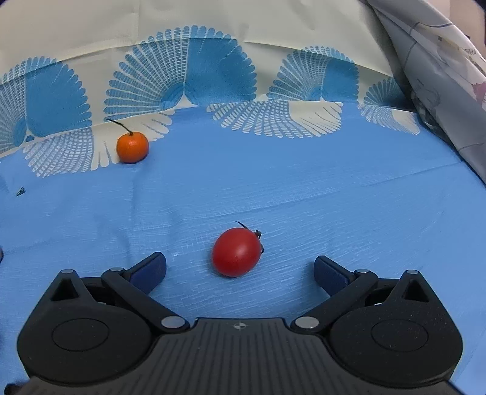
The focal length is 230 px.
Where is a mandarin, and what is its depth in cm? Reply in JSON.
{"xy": [133, 146], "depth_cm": 22.3}
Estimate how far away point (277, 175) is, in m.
0.225
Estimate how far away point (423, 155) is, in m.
0.308
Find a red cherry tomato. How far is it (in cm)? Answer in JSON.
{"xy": [236, 252], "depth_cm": 13.3}
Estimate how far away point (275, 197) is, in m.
0.200
